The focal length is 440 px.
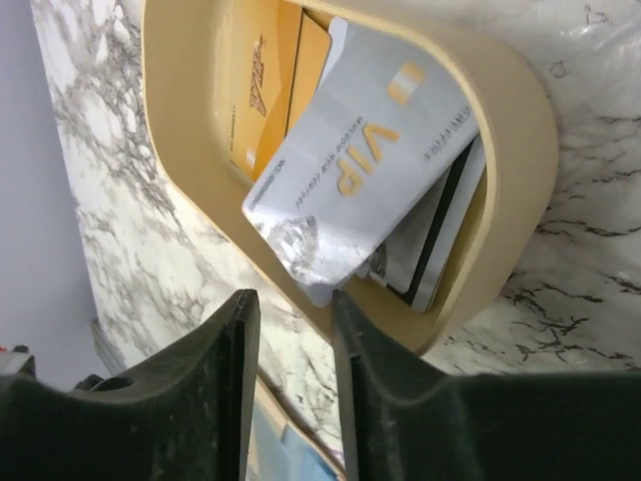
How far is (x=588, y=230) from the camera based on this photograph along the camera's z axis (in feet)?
0.400

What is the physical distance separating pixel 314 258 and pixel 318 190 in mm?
23

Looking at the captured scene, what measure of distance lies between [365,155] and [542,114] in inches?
1.95

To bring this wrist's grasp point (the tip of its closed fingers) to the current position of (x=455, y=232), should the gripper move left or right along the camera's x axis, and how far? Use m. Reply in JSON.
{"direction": "right", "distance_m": 0.053}

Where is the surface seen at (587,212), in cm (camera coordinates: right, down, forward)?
(7.4, -0.8, 12.1)

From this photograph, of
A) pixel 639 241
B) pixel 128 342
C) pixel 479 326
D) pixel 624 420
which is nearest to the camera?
pixel 624 420

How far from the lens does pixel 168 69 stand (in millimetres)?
215

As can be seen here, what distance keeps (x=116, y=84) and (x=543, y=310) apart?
0.370 m

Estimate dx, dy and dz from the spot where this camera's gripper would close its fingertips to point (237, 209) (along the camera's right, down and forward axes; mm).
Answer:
(-31, -34, 60)

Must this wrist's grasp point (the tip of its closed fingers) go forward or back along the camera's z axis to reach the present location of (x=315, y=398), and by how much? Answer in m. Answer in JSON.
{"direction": "forward", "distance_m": 0.102}

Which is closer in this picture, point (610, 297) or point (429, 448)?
point (429, 448)

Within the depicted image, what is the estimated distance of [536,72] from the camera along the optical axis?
12.1cm

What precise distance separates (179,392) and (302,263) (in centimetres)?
9.1

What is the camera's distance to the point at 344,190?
14.2cm

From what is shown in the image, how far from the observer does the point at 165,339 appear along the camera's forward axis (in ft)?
1.441

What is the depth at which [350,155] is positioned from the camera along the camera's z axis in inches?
5.47

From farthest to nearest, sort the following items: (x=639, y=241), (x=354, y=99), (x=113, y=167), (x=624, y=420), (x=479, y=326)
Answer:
(x=113, y=167) > (x=479, y=326) > (x=354, y=99) > (x=639, y=241) > (x=624, y=420)

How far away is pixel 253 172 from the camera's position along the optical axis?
21.7 cm

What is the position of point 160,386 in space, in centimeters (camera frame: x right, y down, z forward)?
(-2.5, 2.3, 6.8)

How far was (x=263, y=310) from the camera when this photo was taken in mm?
270

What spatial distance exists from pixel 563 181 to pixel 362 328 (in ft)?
0.237

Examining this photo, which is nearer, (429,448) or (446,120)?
(429,448)

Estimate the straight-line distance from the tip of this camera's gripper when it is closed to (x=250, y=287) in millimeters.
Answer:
133

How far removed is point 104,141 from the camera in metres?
0.429

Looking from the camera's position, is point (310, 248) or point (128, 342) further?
point (128, 342)

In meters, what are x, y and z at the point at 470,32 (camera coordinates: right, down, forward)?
(0.042, -0.058, 0.122)

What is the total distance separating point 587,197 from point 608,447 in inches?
4.22
